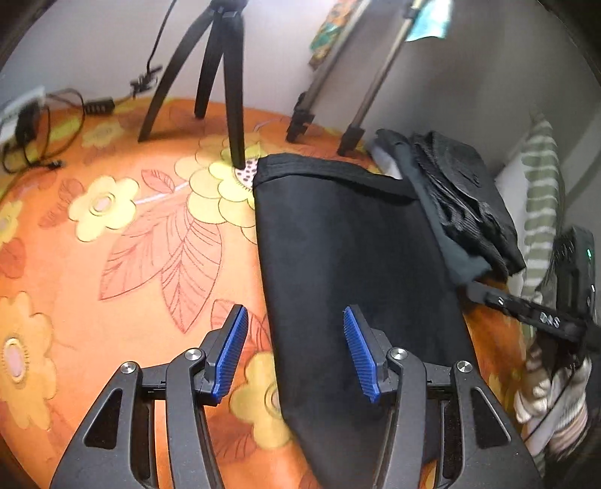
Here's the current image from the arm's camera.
- point column 175, row 158 or point column 233, row 437 farther away: Point column 175, row 158.
- nearest to cam (point column 364, row 76|point column 236, row 179): Point column 236, row 179.
- camera depth of point column 439, row 277: 18 centimeters.
- point column 122, row 136 observed depth: 18 centimeters.
- point column 236, row 179 to point column 354, row 131 straight line: 18 centimeters.
- point column 175, row 158 distance from point column 439, row 277: 27 centimeters.
